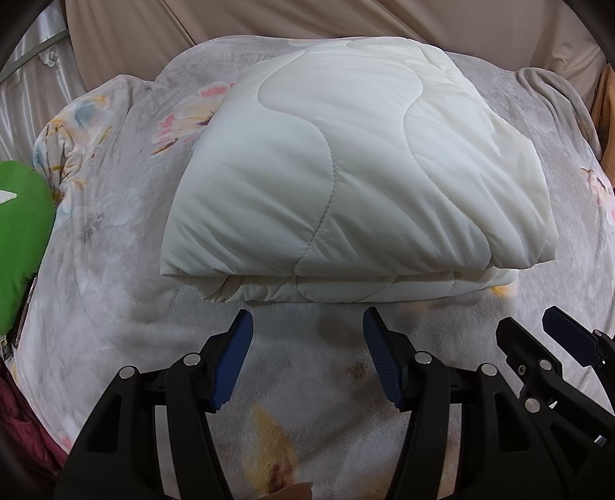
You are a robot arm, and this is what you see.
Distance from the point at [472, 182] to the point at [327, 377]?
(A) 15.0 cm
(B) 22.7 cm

(A)

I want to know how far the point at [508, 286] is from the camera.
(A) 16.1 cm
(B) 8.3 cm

(A)

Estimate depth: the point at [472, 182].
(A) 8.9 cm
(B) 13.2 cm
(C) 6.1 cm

(A)

